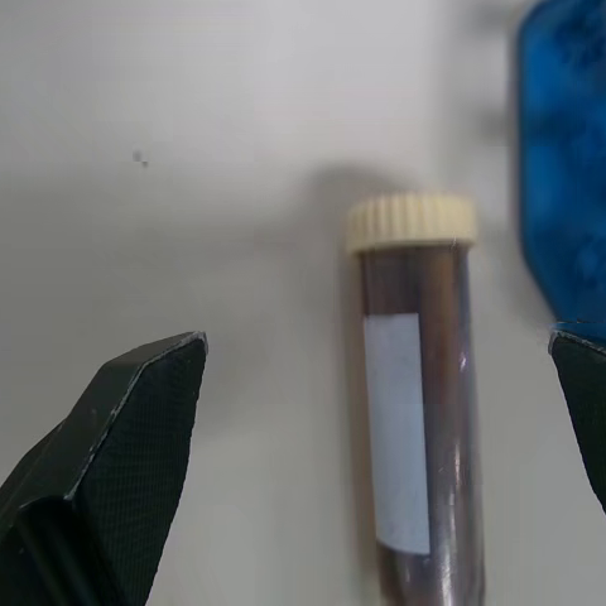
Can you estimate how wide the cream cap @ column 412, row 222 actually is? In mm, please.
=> 14 mm
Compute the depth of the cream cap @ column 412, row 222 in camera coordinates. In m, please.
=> 0.130 m
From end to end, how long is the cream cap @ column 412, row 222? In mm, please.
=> 35 mm
